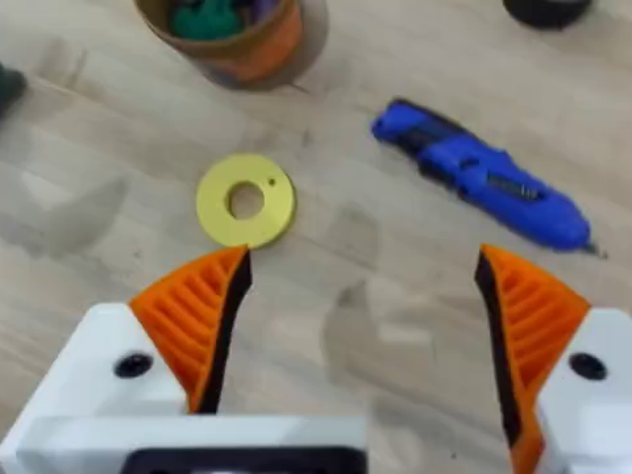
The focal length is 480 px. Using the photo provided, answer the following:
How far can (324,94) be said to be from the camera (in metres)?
0.471

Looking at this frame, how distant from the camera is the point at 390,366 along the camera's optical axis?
16.91 inches

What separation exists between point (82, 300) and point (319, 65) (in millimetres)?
322

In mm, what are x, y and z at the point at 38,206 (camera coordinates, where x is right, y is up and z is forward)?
(-271, 31, 490)

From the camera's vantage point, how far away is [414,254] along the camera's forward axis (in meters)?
0.440

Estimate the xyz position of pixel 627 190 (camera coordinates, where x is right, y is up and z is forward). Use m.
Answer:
(0.288, 0.043, 0.425)

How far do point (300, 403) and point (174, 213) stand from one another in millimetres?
214

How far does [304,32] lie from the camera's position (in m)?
0.483

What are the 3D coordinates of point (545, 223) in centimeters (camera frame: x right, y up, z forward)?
(19.2, 1.2, 39.1)

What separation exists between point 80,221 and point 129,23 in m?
0.211

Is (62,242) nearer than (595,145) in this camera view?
No

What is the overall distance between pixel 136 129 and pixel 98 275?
148 millimetres

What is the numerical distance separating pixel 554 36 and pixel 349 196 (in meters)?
0.256

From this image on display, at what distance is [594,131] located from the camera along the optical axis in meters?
0.436

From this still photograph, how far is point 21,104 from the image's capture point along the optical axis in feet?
1.664

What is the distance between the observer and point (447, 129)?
1.366ft

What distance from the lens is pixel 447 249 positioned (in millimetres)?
437

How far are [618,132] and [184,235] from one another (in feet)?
1.383

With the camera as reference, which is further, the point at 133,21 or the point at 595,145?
the point at 133,21

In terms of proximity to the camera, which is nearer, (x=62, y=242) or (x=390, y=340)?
(x=390, y=340)

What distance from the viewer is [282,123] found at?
0.472 metres
